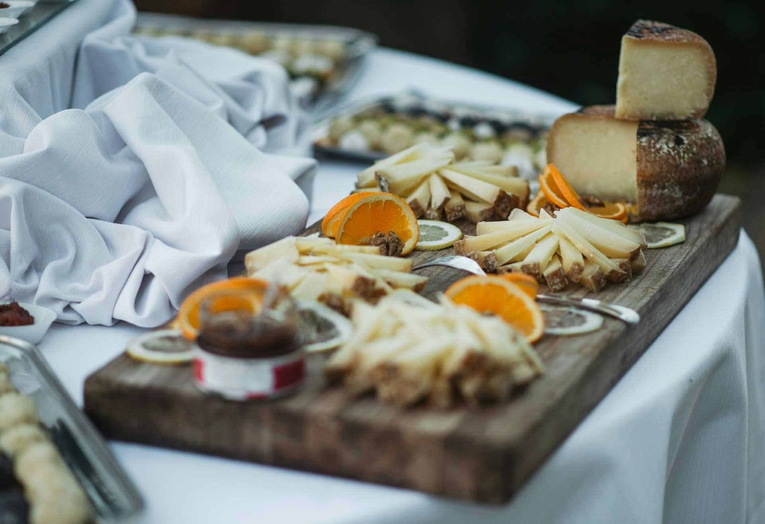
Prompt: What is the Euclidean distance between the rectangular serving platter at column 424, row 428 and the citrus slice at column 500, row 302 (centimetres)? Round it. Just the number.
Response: 17

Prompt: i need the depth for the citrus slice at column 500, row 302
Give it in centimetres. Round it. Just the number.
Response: 96

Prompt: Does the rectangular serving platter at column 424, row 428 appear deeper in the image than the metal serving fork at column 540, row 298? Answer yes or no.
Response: No.

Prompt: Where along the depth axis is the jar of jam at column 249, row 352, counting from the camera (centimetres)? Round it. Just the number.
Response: 85

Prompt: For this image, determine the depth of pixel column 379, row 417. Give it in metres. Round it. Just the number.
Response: 0.84

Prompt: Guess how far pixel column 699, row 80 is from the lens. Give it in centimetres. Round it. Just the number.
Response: 124

